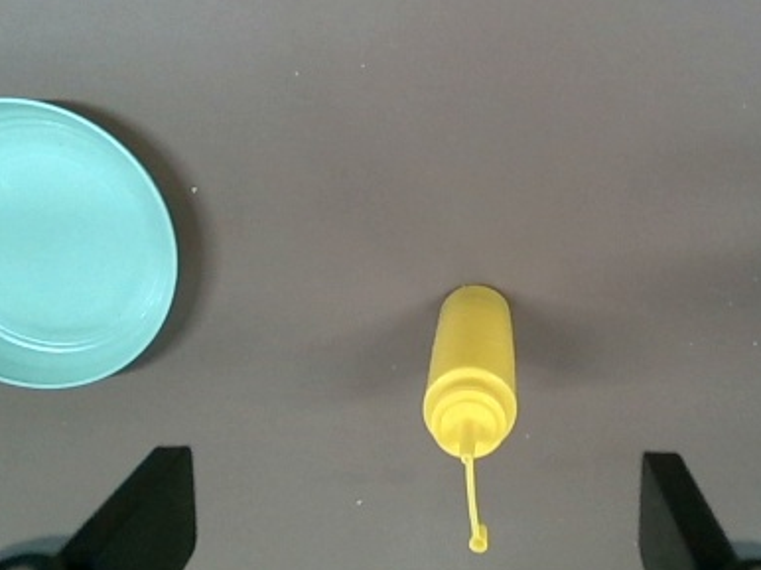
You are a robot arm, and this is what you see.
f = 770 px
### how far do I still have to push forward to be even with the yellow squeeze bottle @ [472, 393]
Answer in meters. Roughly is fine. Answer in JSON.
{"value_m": 0.21}

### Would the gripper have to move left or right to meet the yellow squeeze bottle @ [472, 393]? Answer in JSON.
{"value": "right"}

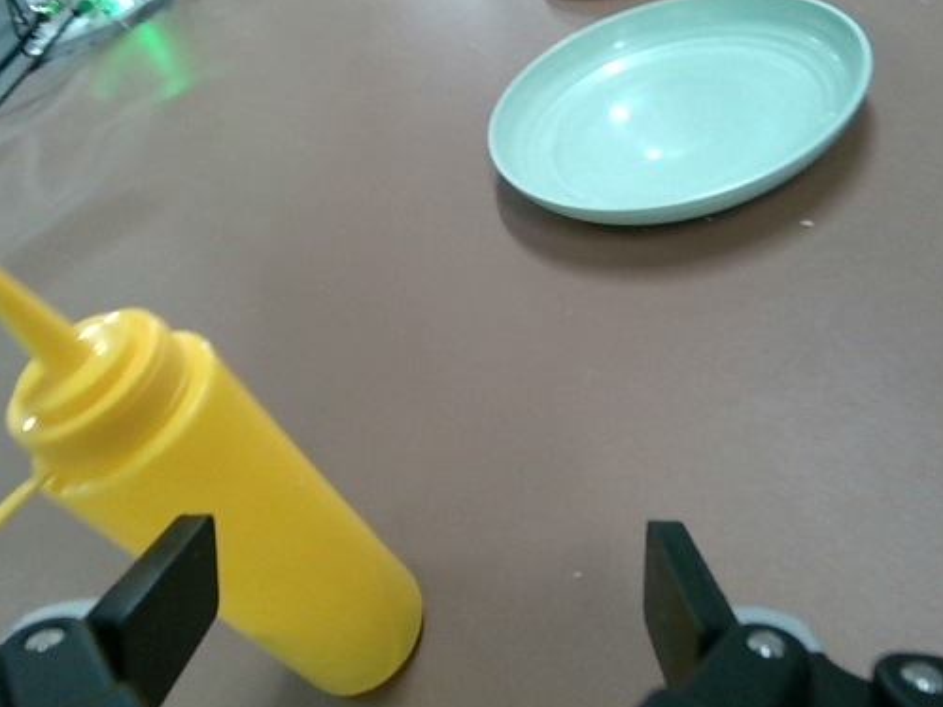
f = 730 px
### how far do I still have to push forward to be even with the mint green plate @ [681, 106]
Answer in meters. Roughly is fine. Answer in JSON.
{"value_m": 0.26}

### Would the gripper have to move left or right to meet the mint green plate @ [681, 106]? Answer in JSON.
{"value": "right"}

